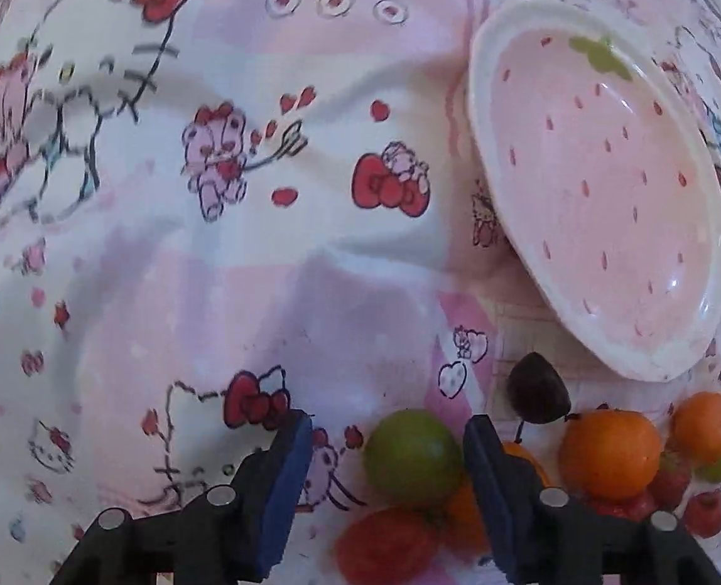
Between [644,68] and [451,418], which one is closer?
[451,418]

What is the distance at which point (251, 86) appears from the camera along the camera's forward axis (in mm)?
128

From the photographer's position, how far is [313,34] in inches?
5.07

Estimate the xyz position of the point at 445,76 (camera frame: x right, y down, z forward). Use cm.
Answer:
(3.3, -8.9, 13.9)

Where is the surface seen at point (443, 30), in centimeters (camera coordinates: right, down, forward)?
(3.3, -11.4, 13.6)

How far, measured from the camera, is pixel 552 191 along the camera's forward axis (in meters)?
0.154

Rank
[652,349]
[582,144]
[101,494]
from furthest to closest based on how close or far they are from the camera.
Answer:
[582,144] > [652,349] > [101,494]

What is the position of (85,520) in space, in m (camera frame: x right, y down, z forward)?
(-0.100, 0.077, 0.093)

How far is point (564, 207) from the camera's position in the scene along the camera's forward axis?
0.155m

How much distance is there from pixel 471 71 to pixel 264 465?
0.468 feet

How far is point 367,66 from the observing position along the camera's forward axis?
0.133 m

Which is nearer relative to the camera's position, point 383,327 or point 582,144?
point 383,327

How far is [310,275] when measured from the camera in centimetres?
11.6

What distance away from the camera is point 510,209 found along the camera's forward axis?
0.389ft

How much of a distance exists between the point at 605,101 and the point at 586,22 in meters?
0.049

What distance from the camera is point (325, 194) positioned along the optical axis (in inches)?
4.99

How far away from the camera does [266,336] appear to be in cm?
11.0

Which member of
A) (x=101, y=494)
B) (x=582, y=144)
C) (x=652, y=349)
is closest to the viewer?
(x=101, y=494)

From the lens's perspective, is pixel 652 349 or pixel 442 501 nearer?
pixel 442 501

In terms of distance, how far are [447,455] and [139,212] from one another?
0.124 metres

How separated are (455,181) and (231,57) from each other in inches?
3.88

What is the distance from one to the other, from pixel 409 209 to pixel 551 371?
7.6cm

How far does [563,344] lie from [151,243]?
0.157 metres
